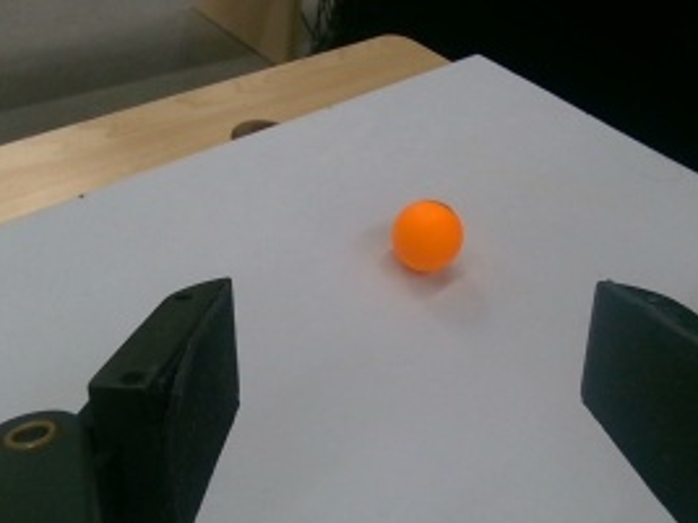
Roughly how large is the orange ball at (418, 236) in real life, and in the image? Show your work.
Physical size ≈ 3.9 cm
Opposite edges: (391, 236), (462, 236)
Size in the image = 462 - 391 = 71 px
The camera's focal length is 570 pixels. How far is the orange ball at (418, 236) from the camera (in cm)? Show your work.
Depth = focal length · physical size / size in the image = 570 · 3.9 / 71 = 31.3 cm
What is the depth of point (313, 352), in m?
0.282
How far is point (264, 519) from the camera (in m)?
0.225
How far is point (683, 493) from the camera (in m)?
0.079
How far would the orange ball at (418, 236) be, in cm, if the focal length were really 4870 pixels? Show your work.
Depth = focal length · physical size / size in the image = 4870 · 3.9 / 71 = 267.5 cm
